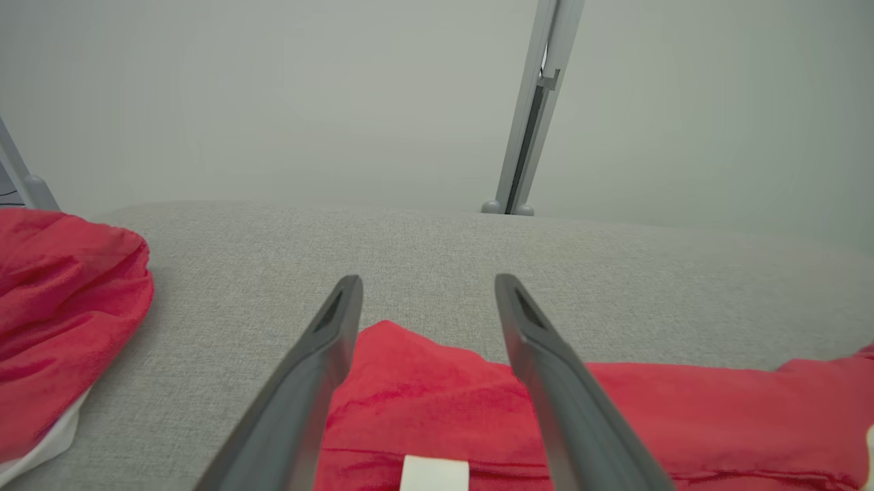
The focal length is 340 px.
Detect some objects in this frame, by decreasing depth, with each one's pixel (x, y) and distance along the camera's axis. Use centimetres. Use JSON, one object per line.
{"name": "metal frame post", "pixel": [556, 26], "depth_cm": 54.9}
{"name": "red cloth", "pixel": [804, 425], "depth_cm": 16.8}

